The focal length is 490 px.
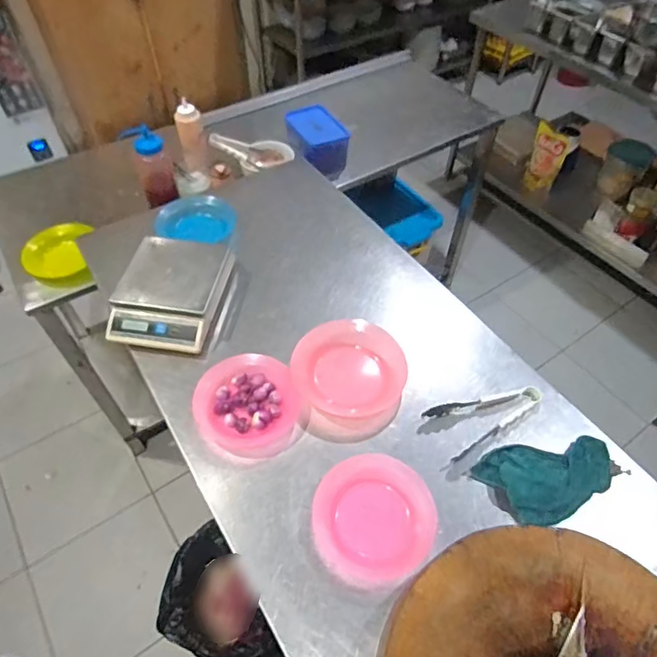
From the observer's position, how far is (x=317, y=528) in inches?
27.44

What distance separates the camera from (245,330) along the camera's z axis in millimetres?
914

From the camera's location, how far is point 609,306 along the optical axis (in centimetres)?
199.3

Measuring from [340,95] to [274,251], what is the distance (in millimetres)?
826

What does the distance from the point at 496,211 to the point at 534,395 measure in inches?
67.16

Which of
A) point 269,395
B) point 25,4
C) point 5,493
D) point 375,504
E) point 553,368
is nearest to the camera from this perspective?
point 375,504

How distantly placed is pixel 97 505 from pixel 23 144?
1781 mm

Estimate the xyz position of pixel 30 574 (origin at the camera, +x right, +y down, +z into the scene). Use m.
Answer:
(-0.862, 0.710, 1.412)

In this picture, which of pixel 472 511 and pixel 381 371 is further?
pixel 381 371

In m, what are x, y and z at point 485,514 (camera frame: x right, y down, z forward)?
(0.230, 0.271, 0.714)

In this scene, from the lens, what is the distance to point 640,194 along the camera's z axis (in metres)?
1.927

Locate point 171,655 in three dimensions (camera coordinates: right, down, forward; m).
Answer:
(-0.415, 0.865, 1.295)

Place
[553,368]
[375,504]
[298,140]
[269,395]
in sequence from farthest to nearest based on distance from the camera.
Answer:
[553,368]
[298,140]
[269,395]
[375,504]

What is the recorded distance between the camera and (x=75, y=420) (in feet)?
5.381

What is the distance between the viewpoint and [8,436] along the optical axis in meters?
1.600

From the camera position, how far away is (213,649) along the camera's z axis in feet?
3.560

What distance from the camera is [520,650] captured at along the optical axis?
54.7 cm

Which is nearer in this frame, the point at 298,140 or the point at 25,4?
the point at 298,140

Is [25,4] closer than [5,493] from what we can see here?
No

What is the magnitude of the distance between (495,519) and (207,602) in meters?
0.741

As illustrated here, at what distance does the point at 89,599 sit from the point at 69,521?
242mm

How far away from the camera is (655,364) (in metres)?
1.842

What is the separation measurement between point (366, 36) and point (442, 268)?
141.2 cm
